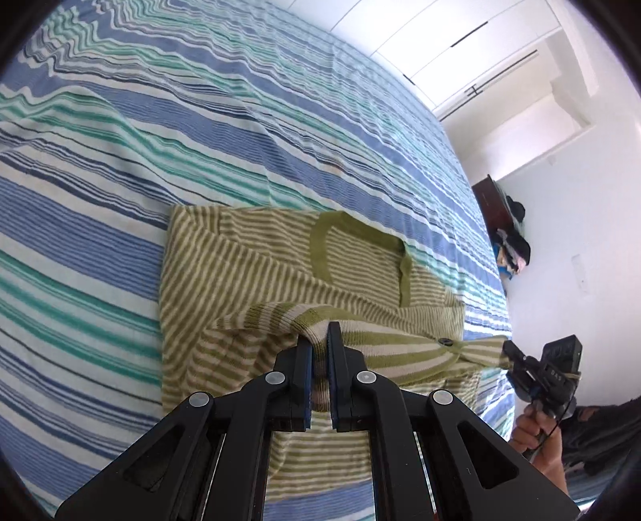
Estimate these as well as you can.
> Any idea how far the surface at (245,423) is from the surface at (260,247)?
Approximately 181 mm.
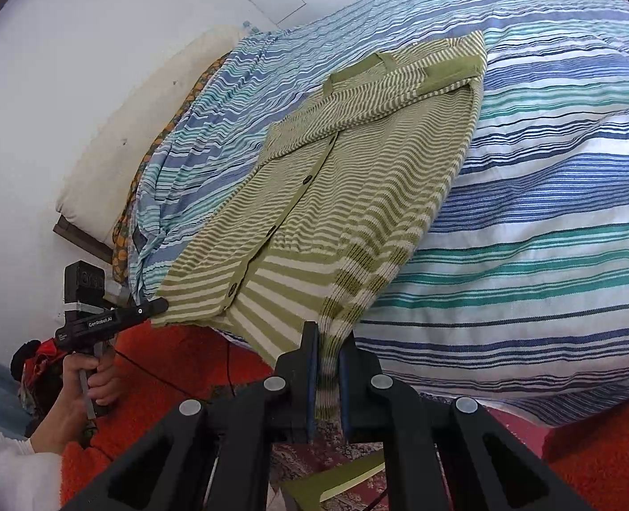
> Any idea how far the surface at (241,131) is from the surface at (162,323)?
Approximately 677 mm.
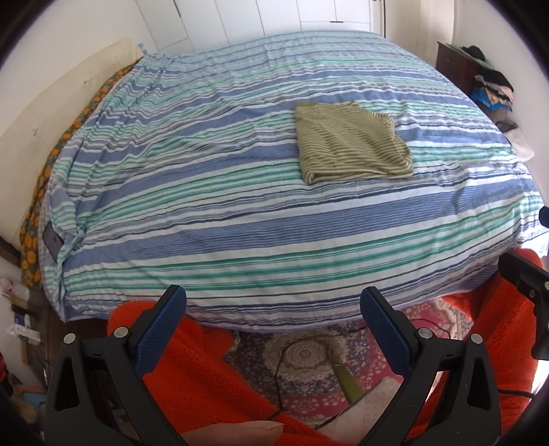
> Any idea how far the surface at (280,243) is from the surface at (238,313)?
Approximately 128 mm.
